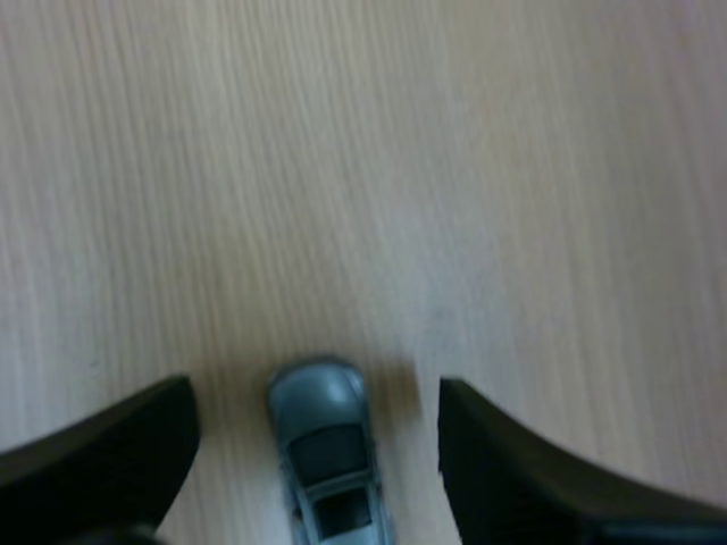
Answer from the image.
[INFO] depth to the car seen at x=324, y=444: 108mm
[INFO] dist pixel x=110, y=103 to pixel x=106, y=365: 71mm
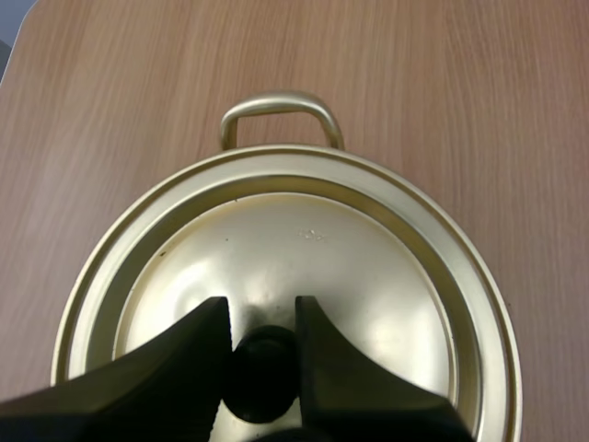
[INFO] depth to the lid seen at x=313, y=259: 144mm
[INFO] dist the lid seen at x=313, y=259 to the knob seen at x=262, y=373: 48mm
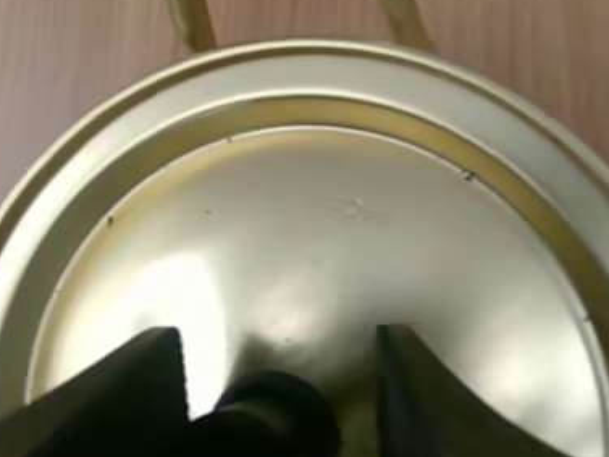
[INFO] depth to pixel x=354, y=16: 187mm
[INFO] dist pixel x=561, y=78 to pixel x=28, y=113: 174mm
